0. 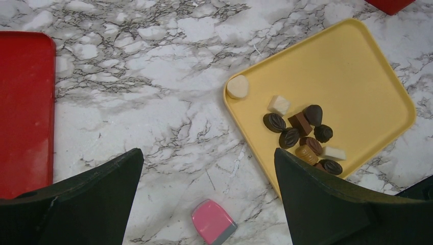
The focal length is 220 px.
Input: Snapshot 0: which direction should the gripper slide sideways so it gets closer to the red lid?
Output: Left
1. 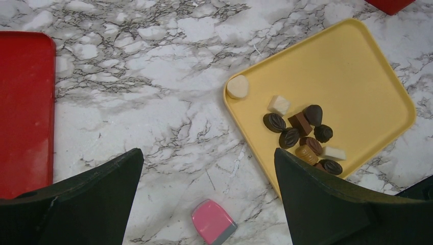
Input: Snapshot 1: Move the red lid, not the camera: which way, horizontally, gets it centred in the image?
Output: Right
